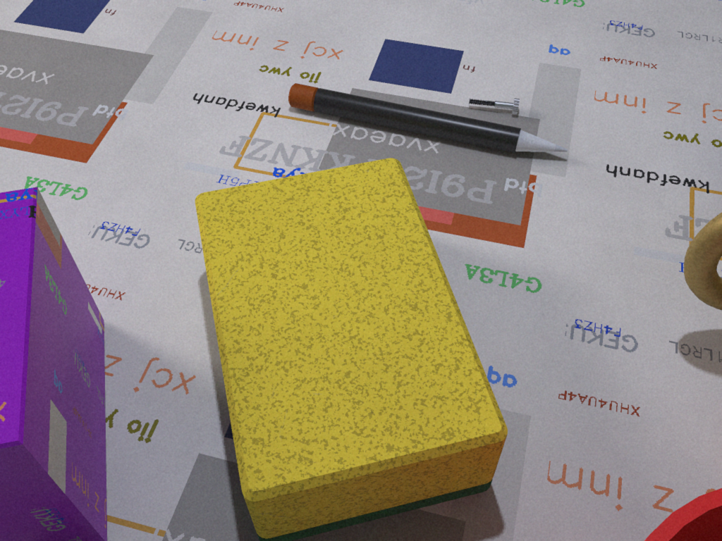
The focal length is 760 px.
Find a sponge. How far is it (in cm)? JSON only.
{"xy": [343, 352], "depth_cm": 22.5}
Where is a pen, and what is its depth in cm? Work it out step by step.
Position in the image: (417, 120)
Endpoints: (288, 94), (567, 150)
Span in pixels = √((567 - 288)² + (150 - 94)²) = 285 px
Actual span ≈ 12.5 cm
Distance = focal length × actual span / span in pixels = 760 × 12.5 / 285 = 33.3 cm
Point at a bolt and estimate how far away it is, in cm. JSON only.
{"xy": [498, 104], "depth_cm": 34.4}
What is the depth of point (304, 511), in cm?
21.3
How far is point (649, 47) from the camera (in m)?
0.375
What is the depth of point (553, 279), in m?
0.290
